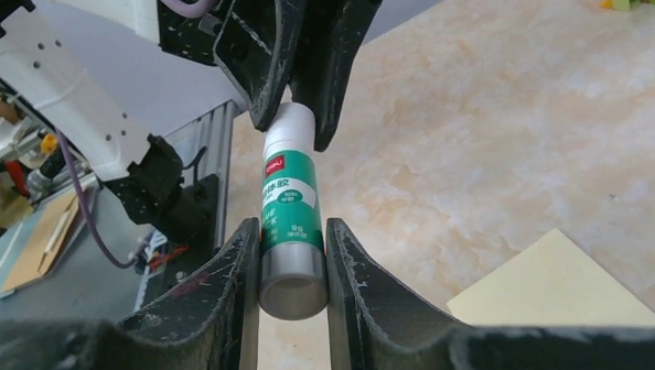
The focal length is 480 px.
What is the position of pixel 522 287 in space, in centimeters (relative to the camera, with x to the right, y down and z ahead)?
(15.2, 8.0, 38.1)

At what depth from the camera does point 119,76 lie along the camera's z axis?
0.821 metres

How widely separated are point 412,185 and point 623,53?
0.251 m

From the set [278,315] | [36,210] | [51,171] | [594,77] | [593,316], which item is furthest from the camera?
[51,171]

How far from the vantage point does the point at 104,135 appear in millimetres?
501

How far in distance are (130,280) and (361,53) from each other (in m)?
0.480

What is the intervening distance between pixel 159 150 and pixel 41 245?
454mm

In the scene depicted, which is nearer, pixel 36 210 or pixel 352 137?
pixel 352 137

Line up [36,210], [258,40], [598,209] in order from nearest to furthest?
[258,40], [598,209], [36,210]

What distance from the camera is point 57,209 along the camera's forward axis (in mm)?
918

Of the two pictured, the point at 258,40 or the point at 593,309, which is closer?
the point at 258,40

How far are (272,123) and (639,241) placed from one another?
1.030 ft

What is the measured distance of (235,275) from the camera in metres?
0.098

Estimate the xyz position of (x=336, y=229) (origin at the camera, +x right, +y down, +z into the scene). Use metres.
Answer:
(0.002, 0.012, 0.131)

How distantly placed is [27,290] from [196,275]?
848 mm

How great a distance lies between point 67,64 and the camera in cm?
46.3

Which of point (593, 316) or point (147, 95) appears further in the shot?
point (147, 95)

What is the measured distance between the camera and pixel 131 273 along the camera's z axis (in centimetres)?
66.2

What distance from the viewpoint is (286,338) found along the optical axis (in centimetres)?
46.5

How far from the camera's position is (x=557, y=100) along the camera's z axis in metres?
0.489

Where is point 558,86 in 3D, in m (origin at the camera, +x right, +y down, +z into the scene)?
(0.241, -0.103, 0.500)

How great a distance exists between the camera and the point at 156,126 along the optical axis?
35.42 inches

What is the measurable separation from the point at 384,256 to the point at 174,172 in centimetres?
28.1
